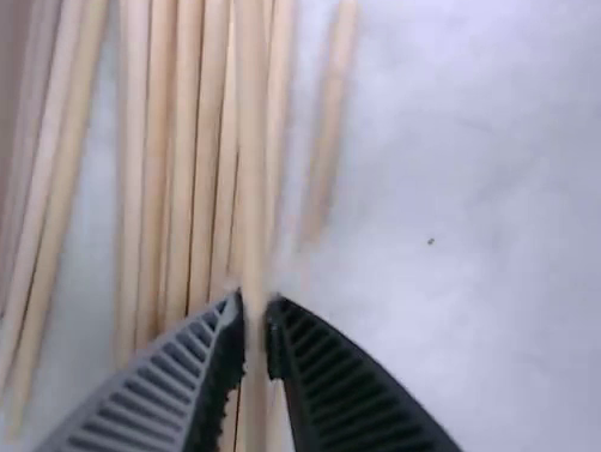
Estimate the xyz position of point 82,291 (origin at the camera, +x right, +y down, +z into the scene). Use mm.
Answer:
(-70, 21, 171)

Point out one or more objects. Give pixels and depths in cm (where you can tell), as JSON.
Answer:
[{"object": "single chopstick", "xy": [248, 107]}, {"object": "loose chopsticks", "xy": [168, 166], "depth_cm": 15.7}, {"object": "worktop", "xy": [498, 166], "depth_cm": 14.8}]

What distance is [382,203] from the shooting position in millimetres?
154

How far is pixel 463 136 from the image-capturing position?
147mm

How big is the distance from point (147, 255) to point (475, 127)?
0.332 feet

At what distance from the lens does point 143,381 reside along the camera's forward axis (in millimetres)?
98

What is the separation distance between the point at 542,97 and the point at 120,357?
0.479 feet

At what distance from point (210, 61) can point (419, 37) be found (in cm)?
5.6

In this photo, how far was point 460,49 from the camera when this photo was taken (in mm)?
142

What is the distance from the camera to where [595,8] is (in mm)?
137

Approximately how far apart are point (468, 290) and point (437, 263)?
12 mm

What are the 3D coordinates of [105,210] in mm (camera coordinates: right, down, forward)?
(-59, -5, 163)

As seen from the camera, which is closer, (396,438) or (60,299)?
(396,438)

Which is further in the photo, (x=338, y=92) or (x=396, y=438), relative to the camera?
(x=338, y=92)

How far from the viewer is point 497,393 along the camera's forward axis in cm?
16.5

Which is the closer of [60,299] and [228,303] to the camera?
[228,303]

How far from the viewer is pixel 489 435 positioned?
0.553ft

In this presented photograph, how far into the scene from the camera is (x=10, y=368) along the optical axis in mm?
183
